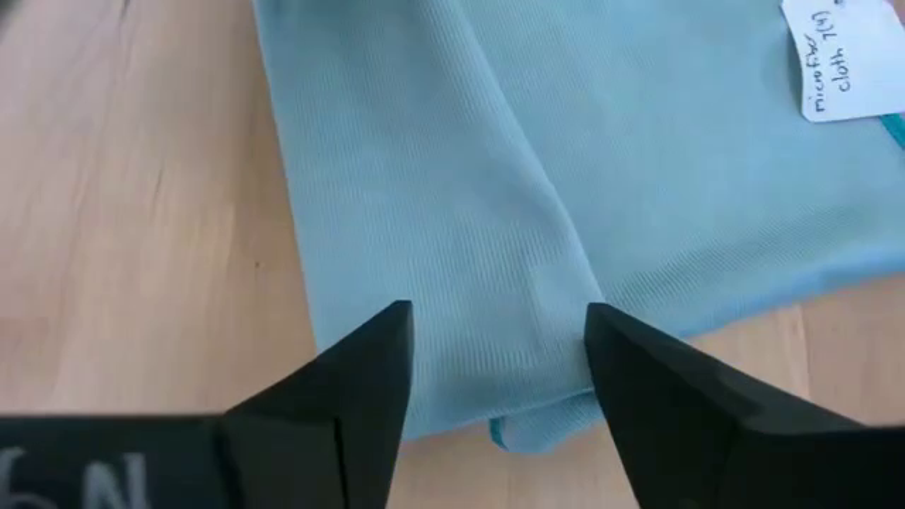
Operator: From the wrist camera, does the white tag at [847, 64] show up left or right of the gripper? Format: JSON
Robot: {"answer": "right"}
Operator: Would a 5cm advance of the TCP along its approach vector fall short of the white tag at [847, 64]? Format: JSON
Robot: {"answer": true}
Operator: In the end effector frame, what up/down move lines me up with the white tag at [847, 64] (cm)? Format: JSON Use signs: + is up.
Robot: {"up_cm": 6.3}
